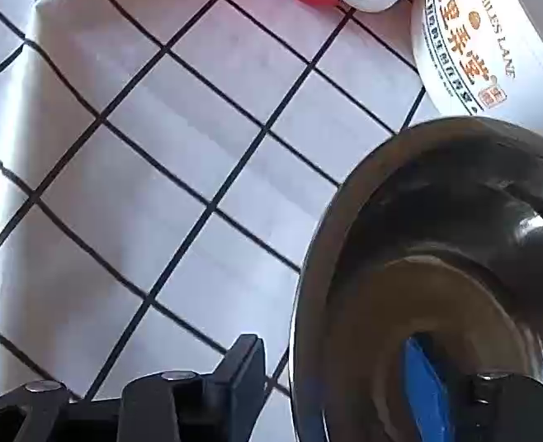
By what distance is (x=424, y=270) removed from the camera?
0.213 m

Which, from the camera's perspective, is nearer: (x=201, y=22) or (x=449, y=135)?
(x=449, y=135)

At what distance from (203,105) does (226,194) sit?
0.034 meters

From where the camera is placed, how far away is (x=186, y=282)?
0.194 metres

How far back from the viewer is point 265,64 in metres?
0.238

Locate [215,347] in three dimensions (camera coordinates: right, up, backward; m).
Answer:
(-0.018, -0.039, -0.190)

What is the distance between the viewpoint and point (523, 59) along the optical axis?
22.4 cm

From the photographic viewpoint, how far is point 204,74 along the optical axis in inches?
8.82

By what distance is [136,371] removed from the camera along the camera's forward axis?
0.575 feet

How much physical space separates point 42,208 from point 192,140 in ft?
0.198

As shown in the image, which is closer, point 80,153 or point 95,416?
point 95,416

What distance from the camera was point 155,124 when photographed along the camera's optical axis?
0.209m

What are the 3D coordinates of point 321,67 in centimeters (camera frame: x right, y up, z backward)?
(2.0, 6.3, -25.0)

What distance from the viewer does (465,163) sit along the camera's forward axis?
19.5cm

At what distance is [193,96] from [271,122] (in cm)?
3.2

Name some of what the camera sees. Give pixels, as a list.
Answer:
- steel bowl (465,315)

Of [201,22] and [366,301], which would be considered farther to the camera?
[201,22]

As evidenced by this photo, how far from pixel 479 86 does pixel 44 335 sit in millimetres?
197
